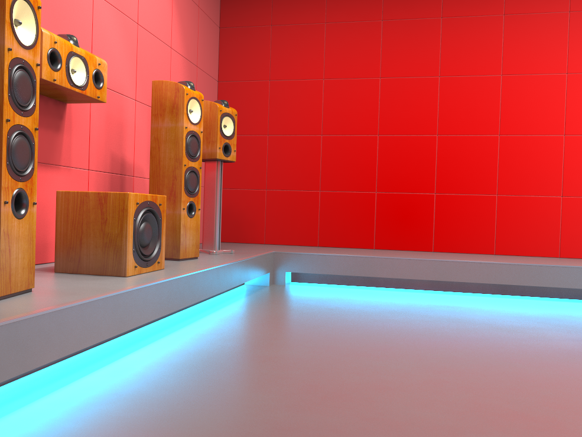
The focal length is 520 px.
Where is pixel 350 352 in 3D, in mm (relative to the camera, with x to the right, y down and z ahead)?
(235, 531, 2080)

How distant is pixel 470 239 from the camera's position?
4.43 m

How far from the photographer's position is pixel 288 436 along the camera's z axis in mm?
1274

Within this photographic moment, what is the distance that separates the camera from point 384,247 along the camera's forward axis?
15.0 ft

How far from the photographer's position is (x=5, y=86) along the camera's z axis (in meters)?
1.59

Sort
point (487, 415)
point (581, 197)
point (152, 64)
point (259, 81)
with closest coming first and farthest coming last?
point (487, 415)
point (152, 64)
point (581, 197)
point (259, 81)

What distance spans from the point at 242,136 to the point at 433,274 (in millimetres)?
2187

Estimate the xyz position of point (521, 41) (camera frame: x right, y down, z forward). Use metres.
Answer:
(1.90, -1.46, 4.34)

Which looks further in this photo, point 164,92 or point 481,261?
point 481,261

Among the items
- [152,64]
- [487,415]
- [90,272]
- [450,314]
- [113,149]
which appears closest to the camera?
[487,415]

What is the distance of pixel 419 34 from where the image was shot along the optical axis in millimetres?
4514

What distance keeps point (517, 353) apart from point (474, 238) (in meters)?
2.40

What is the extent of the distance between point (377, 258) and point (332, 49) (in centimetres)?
201

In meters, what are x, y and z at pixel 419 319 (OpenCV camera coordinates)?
(0.69, 0.54, 2.79)

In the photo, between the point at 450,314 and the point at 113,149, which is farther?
the point at 113,149

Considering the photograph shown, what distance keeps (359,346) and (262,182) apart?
2837 mm

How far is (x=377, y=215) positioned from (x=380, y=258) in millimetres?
859

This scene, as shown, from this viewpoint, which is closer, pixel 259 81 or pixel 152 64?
pixel 152 64

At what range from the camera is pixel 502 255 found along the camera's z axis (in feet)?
14.2

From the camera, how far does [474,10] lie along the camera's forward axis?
442 centimetres

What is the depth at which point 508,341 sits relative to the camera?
2353 millimetres

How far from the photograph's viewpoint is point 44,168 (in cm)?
260

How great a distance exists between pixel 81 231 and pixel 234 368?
3.14 ft
